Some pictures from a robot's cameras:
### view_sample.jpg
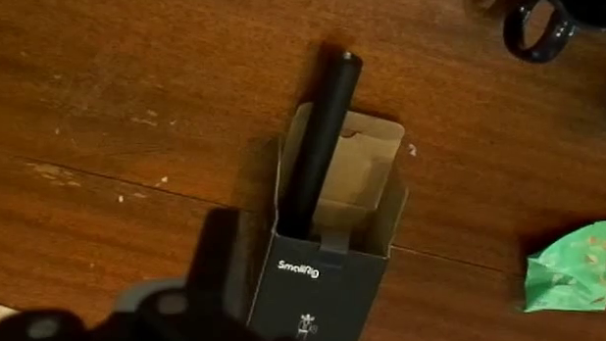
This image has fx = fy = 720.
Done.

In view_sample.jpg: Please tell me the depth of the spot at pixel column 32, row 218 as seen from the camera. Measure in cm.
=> 58.0
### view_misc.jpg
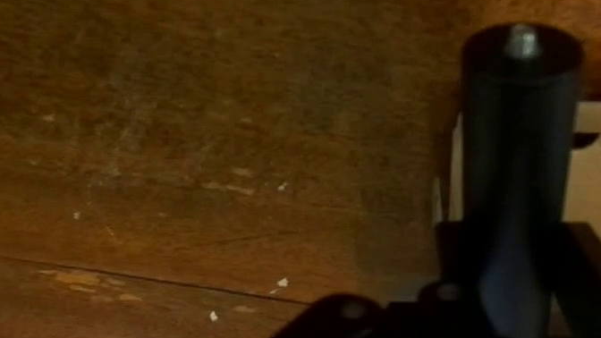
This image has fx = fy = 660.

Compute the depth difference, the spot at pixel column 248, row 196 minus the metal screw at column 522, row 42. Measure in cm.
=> 12.6
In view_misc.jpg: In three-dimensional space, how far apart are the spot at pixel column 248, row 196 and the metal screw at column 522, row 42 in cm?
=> 14.8
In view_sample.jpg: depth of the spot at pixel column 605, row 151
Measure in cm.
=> 56.6
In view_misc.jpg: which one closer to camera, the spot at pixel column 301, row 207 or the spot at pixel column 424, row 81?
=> spot at pixel column 424, row 81
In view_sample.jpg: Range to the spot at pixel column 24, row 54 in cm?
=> 51.0
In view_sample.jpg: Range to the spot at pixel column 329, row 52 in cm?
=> 51.7
